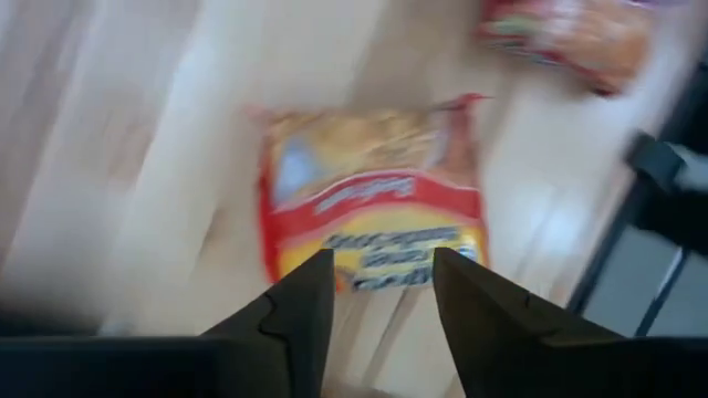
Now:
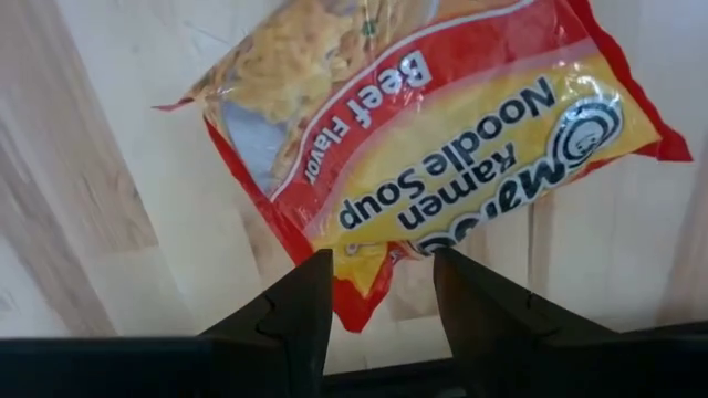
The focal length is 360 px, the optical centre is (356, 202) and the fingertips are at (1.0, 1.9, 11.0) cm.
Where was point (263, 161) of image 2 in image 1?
[292, 185]
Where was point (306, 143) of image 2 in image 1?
[332, 189]
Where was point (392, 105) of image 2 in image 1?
[385, 195]
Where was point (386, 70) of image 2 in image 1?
[394, 177]
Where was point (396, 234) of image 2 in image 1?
[352, 267]
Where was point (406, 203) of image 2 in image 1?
[367, 252]
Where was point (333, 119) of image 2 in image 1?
[353, 184]
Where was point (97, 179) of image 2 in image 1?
[122, 118]
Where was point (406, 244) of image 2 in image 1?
[353, 275]
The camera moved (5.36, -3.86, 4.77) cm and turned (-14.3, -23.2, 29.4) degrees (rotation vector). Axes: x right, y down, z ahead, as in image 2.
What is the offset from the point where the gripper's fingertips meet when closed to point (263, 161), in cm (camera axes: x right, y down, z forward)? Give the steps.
Match in image 1: (292, 185)
Lens distortion: small
With the camera's turn undone = (292, 185) rotated by (14.3, 23.2, -29.4) degrees = (410, 92)
Shift in x = 410 − 263 = 147 px
Pixels from centre = 410 − 356 = 54 px
Depth = (focal length × move right − pixels from centre × move ahead) / shift = (360 × 5.36 − 54 × 4.77) / 147 = (1929.6 − 257.58) / 147 = 1672.02 / 147 = 11.4 cm
Right of the camera = (x − centre x) × depth / focal length = (263 − 356) × 11.4 / 360 = -2.9 cm
Down from the camera = (y − centre y) × depth / focal length = (161 − 202) × 11.4 / 360 = -1.3 cm
Offset = (right, down, depth) − fingertips = (-2.9, -1.3, 11.4) − (1.0, 1.9, 11.0) = (-3.9, -3.2, 0.4) cm
Between the fingers? no
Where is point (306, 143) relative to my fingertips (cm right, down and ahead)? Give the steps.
Match in image 1: (332, 189)
Lens distortion: small
With the camera's turn undone = (332, 189) rotated by (14.3, 23.2, -29.4) degrees = (450, 72)
Shift in x = 450 − 306 = 144 px
Pixels from centre = 450 − 356 = 94 px
Depth = (focal length × move right − pixels from centre × move ahead) / shift = (360 × 5.36 − 94 × 4.77) / 144 = (1929.6 − 448.38) / 144 = 1481.22 / 144 = 10.3 cm
Right of the camera = (x − centre x) × depth / focal length = (306 − 356) × 10.3 / 360 = -1.4 cm
Down from the camera = (y − centre y) × depth / focal length = (143 − 202) × 10.3 / 360 = -1.7 cm
Offset = (right, down, depth) − fingertips = (-1.4, -1.7, 10.3) − (1.0, 1.9, 11.0) = (-2.4, -3.6, -0.7) cm
Between the fingers? no
